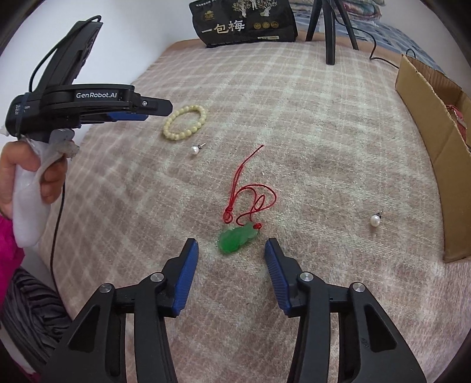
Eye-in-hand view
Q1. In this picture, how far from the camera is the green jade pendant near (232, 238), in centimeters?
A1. About 13.0 centimeters from the camera.

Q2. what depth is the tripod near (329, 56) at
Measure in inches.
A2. About 7.9 inches from the camera.

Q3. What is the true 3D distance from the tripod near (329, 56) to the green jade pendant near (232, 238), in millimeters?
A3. I'd say 317 millimeters.

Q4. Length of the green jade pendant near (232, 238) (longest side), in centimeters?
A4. Around 3.2 centimeters, longest side.

